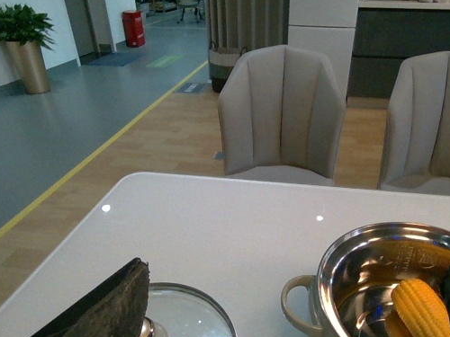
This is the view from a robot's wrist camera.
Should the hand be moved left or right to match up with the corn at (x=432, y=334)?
Right
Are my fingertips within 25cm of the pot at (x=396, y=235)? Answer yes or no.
No
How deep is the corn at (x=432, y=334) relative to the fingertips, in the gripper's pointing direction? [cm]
Around 18.6cm
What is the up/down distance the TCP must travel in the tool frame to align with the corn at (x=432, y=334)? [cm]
26.1cm down
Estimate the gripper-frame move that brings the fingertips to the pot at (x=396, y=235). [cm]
16.4cm right, then 20.0cm down, then 28.8cm forward
